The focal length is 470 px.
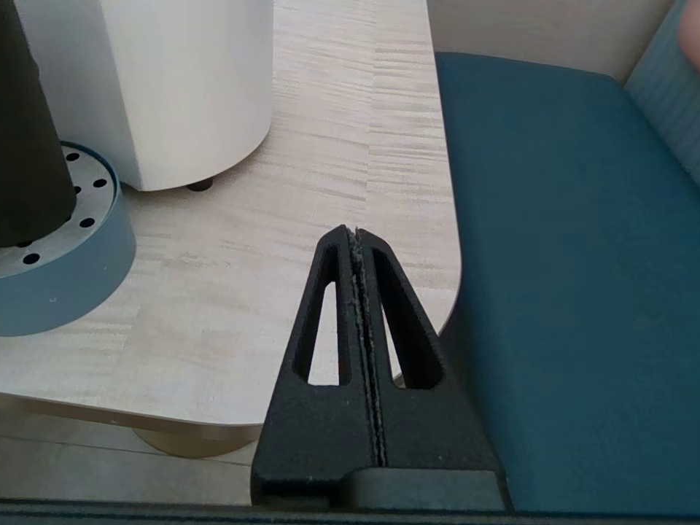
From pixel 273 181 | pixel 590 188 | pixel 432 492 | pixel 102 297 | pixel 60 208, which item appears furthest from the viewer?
pixel 590 188

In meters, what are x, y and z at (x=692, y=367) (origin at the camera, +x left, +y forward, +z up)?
(-0.441, 0.648, -0.136)

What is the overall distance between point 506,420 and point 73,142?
52.9 cm

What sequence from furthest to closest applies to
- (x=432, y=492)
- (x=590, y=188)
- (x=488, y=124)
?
(x=488, y=124)
(x=590, y=188)
(x=432, y=492)

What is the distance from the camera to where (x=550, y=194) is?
2.820 ft

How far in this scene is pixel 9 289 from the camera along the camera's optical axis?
0.22m

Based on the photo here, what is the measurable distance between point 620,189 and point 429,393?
37.16 inches

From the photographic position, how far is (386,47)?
21.63 inches

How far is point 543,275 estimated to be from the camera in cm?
72.9

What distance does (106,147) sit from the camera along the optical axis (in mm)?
292

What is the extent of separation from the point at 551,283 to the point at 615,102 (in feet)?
2.02

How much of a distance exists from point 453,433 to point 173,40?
26.3 cm

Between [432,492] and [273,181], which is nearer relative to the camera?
[432,492]

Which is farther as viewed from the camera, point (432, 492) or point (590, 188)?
point (590, 188)

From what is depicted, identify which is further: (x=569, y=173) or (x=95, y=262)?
(x=569, y=173)

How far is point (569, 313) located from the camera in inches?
27.02

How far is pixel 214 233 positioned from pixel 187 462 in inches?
30.02

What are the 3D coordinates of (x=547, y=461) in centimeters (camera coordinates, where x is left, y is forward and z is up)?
(-21.7, 53.9, -22.1)

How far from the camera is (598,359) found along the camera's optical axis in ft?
2.09

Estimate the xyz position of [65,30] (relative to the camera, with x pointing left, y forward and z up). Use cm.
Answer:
(15.0, 23.5, 12.3)

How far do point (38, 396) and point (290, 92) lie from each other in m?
0.34

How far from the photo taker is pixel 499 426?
0.57 meters

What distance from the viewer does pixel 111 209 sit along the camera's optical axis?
256 millimetres
